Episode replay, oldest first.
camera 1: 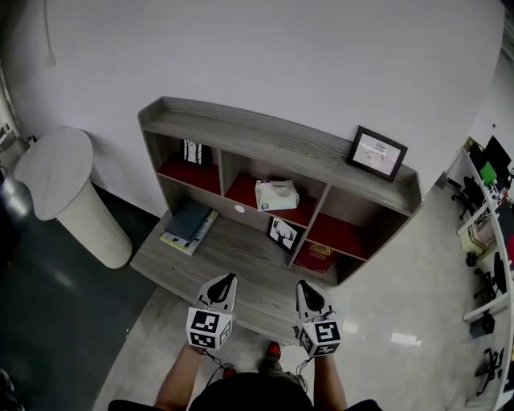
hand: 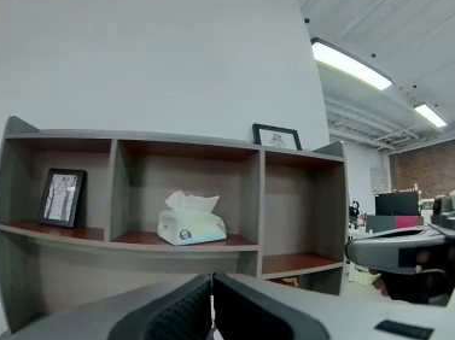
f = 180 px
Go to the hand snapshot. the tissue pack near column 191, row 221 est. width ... 0.098 m.
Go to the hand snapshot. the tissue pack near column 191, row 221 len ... 0.137 m.
